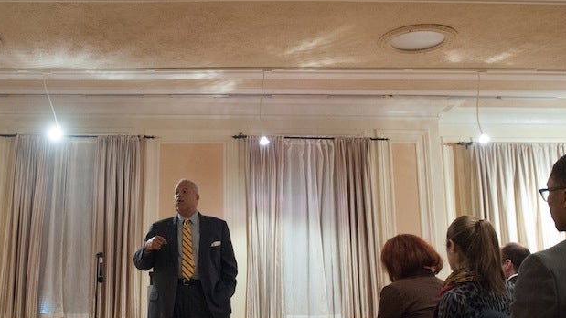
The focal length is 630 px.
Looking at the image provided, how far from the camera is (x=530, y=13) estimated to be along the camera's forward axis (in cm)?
482

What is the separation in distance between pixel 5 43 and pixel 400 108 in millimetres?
3959

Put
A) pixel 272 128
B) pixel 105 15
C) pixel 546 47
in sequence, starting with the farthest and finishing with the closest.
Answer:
pixel 272 128 → pixel 546 47 → pixel 105 15

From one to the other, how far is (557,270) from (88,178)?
5.17 m

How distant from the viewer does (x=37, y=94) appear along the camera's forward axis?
600cm

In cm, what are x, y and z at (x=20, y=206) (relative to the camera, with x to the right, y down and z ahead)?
(-261, 47, 591)

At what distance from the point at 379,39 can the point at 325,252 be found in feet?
7.16

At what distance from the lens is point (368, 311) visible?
6154mm

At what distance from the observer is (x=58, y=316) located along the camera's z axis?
225 inches

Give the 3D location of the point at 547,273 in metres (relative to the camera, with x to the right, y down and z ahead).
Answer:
(0.67, 0.30, 1.72)

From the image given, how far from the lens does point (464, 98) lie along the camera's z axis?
6.67 metres

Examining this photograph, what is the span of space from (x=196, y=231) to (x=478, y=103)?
3.92 meters

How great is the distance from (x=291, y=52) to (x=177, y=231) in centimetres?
193

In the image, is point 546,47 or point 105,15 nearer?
point 105,15

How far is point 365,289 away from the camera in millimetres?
6204

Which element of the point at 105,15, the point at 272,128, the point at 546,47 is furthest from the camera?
the point at 272,128

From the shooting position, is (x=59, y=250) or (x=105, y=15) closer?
(x=105, y=15)

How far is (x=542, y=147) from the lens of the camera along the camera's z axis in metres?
7.20

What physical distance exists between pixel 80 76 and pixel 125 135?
927 mm

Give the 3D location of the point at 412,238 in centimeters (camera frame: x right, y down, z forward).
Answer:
(65, 41, 331)

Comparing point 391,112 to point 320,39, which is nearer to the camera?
point 320,39

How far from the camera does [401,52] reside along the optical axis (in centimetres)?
545

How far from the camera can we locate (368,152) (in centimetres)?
669
